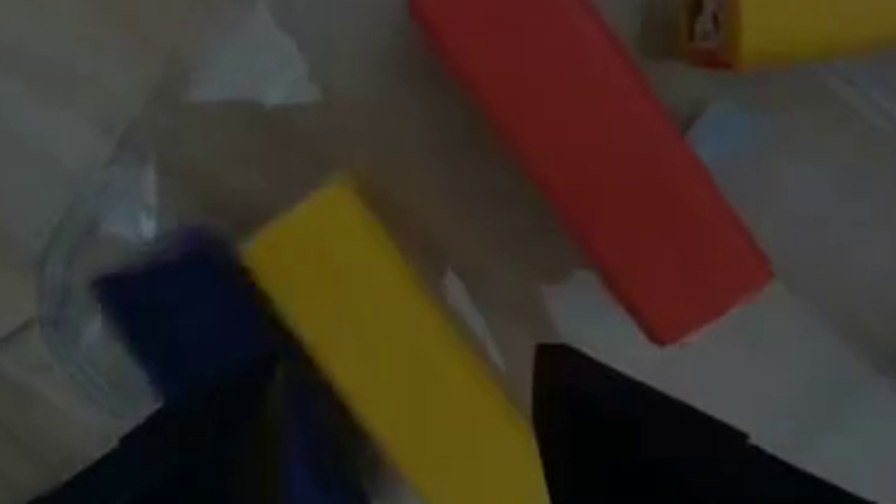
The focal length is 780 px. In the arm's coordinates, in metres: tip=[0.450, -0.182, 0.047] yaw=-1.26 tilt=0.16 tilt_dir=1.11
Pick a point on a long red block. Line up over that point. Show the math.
Long red block: at (538, 59)
Spot straight below the gripper: (418, 301)
Offset right in the picture ≈ 0.019 m
Offset up in the picture ≈ 0.042 m
Picture right, in the arm's axes = (cos(yaw), sin(yaw)) = (cos(-1.26), sin(-1.26)) = (0.306, -0.952)
Picture up, in the arm's axes = (-sin(yaw), cos(yaw)) = (0.952, 0.306)
Move = offset right × picture right + offset up × picture up = 0.019 × (0.306, -0.952) + 0.042 × (0.952, 0.306) = (0.046, -0.005) m
Goal = tip + move = (0.450, -0.182) + (0.046, -0.005) = (0.496, -0.187) m
Length of the move = √(0.046² + (-0.005)²) = 0.046 m
Lined up before the move (within 0.02 m)? 0.046 ≥ 0.02, so no
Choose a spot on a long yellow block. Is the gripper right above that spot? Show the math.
Long yellow block: at (415, 382)
Spot straight below the gripper: (418, 301)
Offset right in the picture ≈ 0.000 m
Offset up in the picture ≈ -0.016 m
Picture right, in the arm's axes = (cos(yaw), sin(yaw)) = (cos(-1.26), sin(-1.26)) = (0.306, -0.952)
Picture up, in the arm's axes = (-sin(yaw), cos(yaw)) = (0.952, 0.306)
Move = offset right × picture right + offset up × picture up = 0.000 × (0.306, -0.952) + (-0.016) × (0.952, 0.306) = (-0.015, -0.005) m
Goal = tip + move = (0.450, -0.182) + (-0.015, -0.005) = (0.435, -0.187) m
Length of the move = √((-0.015)² + (-0.005)²) = 0.016 m
Lined up (within 0.02 m)? 0.016 < 0.02, so yes
